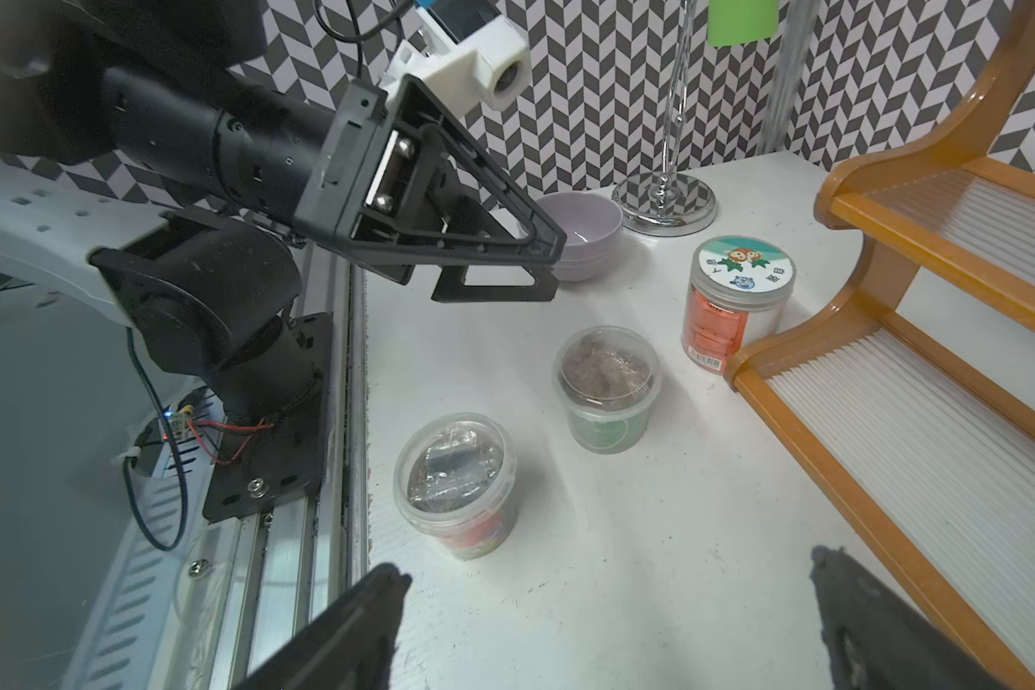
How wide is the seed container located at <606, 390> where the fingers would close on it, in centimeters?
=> It measures about 7.3 cm.
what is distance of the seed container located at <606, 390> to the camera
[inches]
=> Somewhere near 11.2 in.
